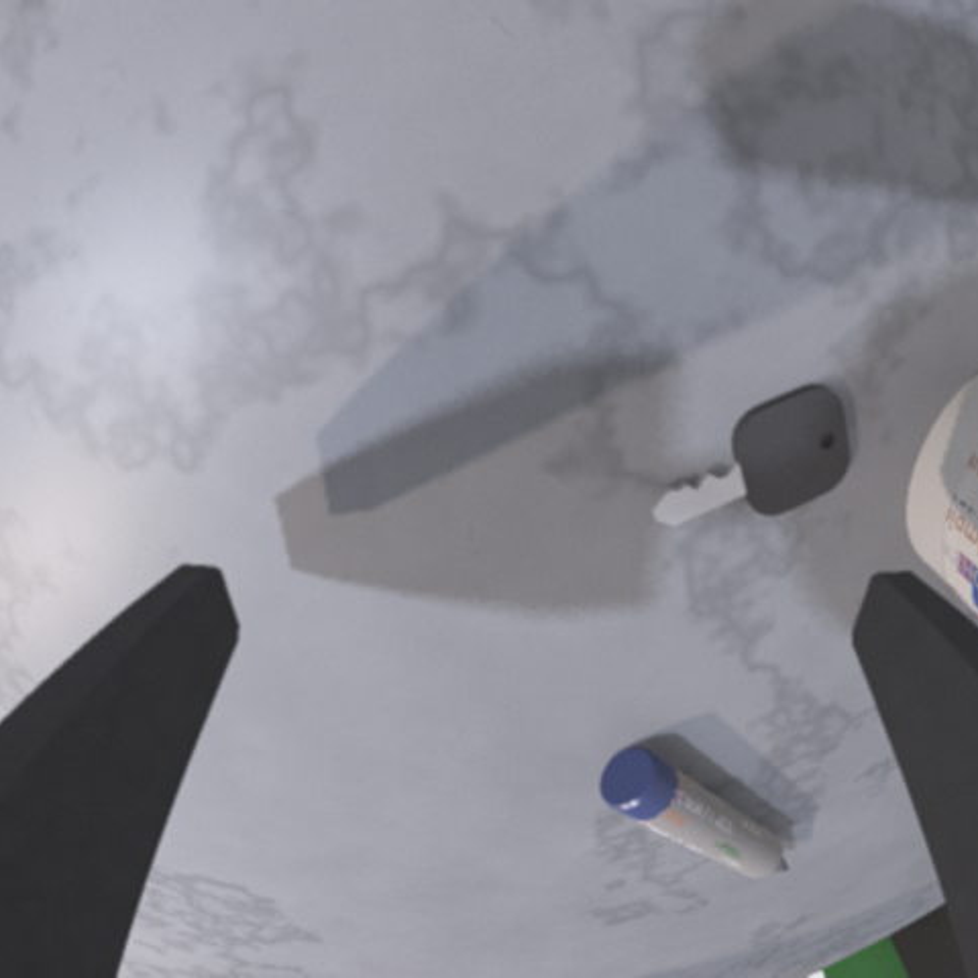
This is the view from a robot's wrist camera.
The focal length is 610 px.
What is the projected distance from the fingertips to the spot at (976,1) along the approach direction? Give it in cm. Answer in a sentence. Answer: Projected onto the approach axis, the distance from the fingertips to the spot at (976,1) comes to 4.1cm.
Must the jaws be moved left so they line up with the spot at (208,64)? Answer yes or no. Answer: Yes.
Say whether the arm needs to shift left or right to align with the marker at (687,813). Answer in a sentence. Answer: Aligning the TCP with the marker at (687,813) requires a shift to the right.
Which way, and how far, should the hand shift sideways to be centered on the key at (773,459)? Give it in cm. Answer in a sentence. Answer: I need to move sideways to line up with the key at (773,459), and the move is 4.6cm to the right.
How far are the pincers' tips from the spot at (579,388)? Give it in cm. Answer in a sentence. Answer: The spot at (579,388) sits 4.0cm from the gripper's fingertips.
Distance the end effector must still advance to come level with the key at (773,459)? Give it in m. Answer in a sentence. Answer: Counting only the direction the gripper points, the key at (773,459) is ahead of the jaw tips by 0.032m.
